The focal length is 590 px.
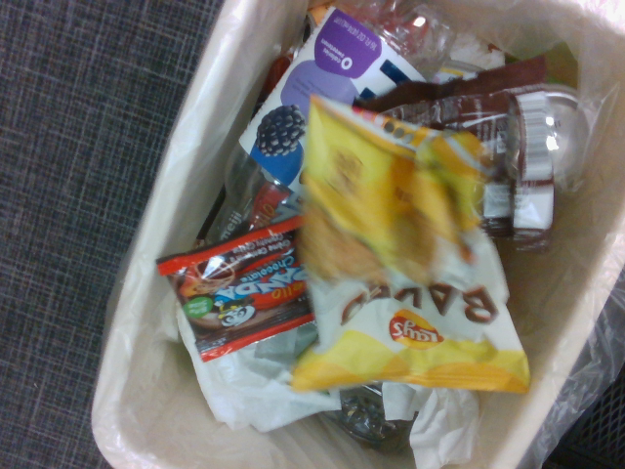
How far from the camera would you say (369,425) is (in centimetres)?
35.2

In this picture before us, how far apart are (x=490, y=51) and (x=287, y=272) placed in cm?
15.0

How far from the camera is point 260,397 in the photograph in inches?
13.17

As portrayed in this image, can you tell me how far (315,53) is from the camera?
0.897 ft

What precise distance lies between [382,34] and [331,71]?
0.108ft

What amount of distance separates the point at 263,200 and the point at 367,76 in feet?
0.252

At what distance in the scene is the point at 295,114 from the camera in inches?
10.92

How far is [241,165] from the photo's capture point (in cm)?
29.6

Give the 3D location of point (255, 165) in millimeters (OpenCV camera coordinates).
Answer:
(-28, -35, 296)

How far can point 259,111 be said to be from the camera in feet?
0.926

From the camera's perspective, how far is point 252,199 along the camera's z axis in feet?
0.972

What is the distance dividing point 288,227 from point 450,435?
14.0 centimetres

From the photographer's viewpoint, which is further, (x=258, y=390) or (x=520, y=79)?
(x=258, y=390)

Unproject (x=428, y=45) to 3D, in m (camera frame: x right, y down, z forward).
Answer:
(0.057, -0.093, 0.291)

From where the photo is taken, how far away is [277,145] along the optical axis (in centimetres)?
28.1

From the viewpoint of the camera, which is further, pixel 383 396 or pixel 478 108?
pixel 383 396

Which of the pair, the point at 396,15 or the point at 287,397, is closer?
the point at 396,15

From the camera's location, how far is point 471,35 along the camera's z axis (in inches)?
11.66

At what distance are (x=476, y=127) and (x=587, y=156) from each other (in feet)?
0.178

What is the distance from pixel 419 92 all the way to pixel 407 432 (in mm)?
198

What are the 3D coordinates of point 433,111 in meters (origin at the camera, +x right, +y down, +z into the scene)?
(0.056, -0.057, 0.274)
